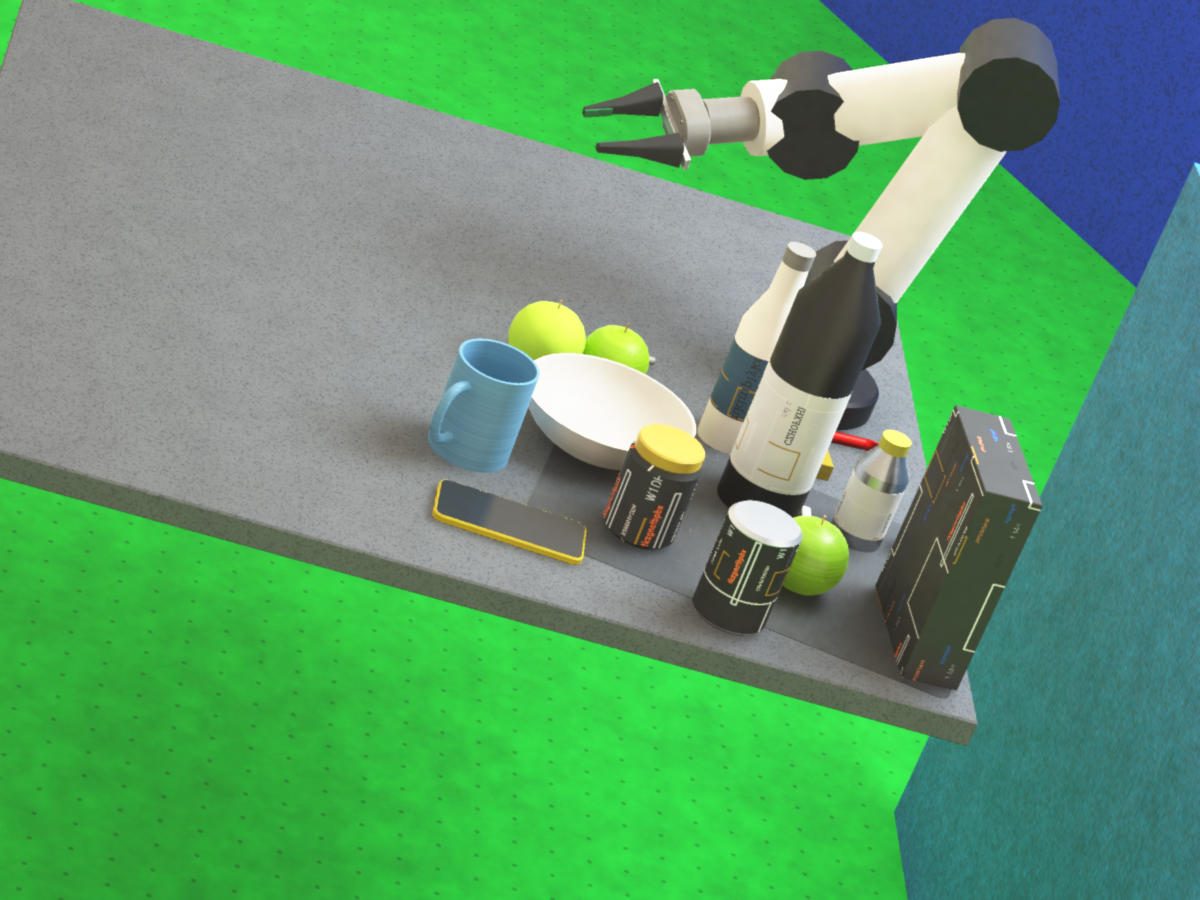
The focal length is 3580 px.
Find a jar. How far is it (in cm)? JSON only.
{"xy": [654, 487], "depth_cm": 342.7}
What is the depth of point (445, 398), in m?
3.429
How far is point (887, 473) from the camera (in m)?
3.570
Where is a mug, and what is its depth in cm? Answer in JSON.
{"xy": [483, 405], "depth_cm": 345.1}
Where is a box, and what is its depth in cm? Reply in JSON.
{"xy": [957, 547], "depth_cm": 335.6}
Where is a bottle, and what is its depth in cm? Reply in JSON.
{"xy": [873, 493], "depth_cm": 357.7}
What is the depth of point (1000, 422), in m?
3.456
